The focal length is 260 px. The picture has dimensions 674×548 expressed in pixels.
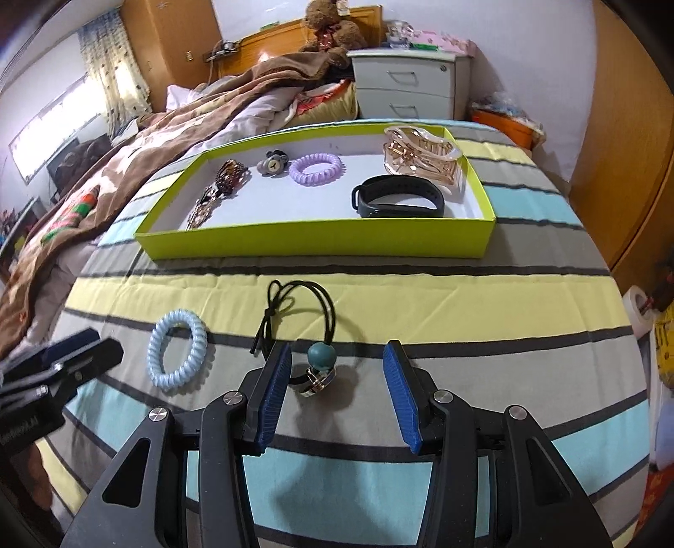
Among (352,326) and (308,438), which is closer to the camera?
(308,438)

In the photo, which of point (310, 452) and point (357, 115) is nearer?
point (310, 452)

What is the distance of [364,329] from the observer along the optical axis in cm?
13.5

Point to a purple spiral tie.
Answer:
[316,168]

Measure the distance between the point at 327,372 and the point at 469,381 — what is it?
69 mm

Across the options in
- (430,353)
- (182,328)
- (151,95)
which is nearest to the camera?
(430,353)

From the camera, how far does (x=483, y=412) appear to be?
0.226 ft

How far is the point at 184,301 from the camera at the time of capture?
165mm

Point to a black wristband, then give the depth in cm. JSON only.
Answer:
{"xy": [400, 195], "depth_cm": 19.2}

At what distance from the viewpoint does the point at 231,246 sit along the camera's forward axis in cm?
16.8

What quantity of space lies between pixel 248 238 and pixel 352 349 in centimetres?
9.5

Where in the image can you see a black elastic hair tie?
[303, 312]

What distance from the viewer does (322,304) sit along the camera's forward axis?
14.7cm

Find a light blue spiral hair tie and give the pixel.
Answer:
(178, 354)

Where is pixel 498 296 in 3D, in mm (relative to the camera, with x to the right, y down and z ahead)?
(96, 8, 131)

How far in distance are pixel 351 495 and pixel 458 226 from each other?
14.6 centimetres

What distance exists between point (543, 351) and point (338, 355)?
116mm

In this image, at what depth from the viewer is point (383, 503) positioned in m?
0.082

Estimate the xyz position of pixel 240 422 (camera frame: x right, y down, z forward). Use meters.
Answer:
(-0.029, 0.043, 0.068)

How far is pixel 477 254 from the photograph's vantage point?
0.146m

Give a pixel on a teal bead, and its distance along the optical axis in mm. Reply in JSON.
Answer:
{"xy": [322, 356], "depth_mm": 109}

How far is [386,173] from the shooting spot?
21.7 cm

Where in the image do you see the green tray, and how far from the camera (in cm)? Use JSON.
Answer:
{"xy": [316, 244], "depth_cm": 15.7}
